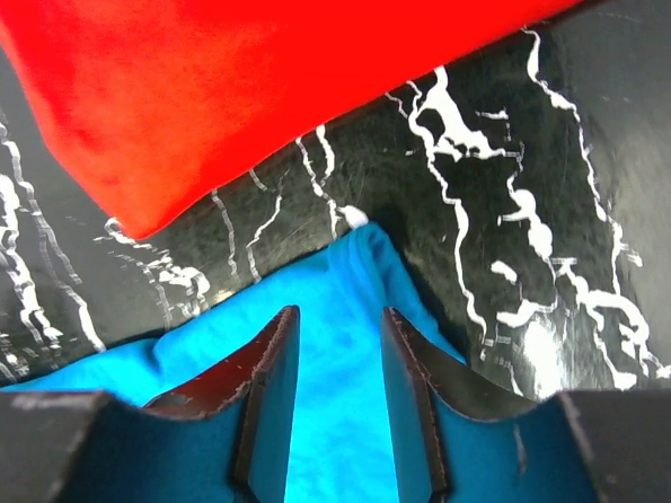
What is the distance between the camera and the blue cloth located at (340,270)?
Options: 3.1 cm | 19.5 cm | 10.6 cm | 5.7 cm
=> 19.5 cm
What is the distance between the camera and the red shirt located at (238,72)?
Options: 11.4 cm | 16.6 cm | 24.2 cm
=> 16.6 cm
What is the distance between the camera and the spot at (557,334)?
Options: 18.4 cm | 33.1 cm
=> 18.4 cm
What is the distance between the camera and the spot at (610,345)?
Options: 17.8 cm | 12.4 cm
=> 17.8 cm
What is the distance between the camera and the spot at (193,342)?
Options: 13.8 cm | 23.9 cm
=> 23.9 cm
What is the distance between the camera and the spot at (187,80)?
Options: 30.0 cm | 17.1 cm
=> 17.1 cm
